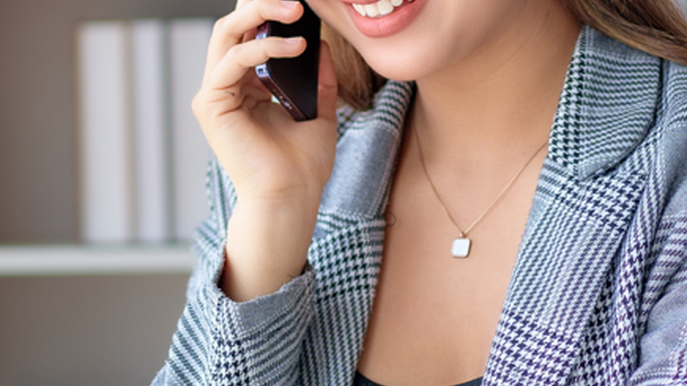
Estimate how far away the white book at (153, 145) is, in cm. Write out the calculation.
Edge pixels: (147, 20), (151, 242)
True span ≈ 29.1 cm
Span in the image = sqrt((151 - 147)^2 + (242 - 20)^2) = 222 px
Focal length ≈ 1740 px
Distance from the camera = focal length * true span / span in the image = 1740 * 29.1 / 222 = 228.1 cm
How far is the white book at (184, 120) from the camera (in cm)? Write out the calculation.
Edge pixels: (190, 18), (190, 239)
True span ≈ 28.9 cm
Span in the image = 239 - 18 = 221 px
Distance from the camera = focal length * true span / span in the image = 1740 * 28.9 / 221 = 227.5 cm
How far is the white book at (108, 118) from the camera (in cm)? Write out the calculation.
Edge pixels: (102, 21), (106, 243)
True span ≈ 29.2 cm
Span in the image = sqrt((106 - 102)^2 + (243 - 21)^2) = 222 px
Distance from the camera = focal length * true span / span in the image = 1740 * 29.2 / 222 = 228.9 cm
